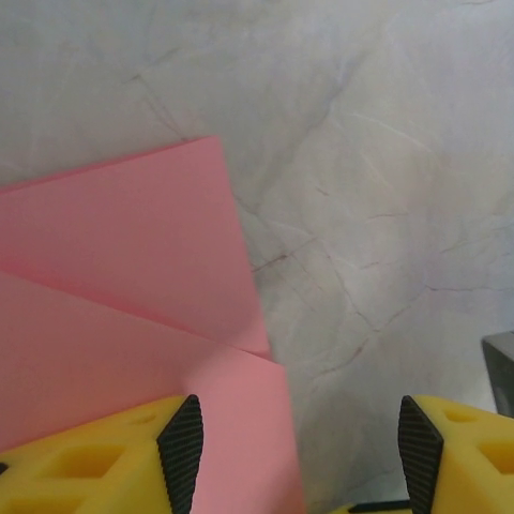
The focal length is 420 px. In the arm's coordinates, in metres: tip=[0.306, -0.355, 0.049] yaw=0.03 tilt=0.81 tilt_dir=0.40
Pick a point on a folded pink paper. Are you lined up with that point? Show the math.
Folded pink paper: pixel (100, 269)
Spot straight below the gripper: (227, 377)
Error right in the image ~ -0.030 m
Error up in the image ~ 0.034 m
Image right, in the arm's axes = (cos(yaw), sin(yaw)) = (cos(0.03), sin(0.03)) = (1.000, 0.030)
Image up, in the arm's axes = (-sin(yaw), cos(yaw)) = (-0.030, 1.000)
Move = error right * image right + error up * image up = -0.030 * (1.000, 0.030) + 0.034 * (-0.030, 1.000) = (-0.031, 0.033) m
Target = tip + move = (0.306, -0.355) + (-0.031, 0.033) = (0.275, -0.322) m
Length of the move = sqrt((-0.031)**2 + 0.033**2) = 0.045 m
Lined up (within 0.02 m)? 0.045 >= 0.02, so no
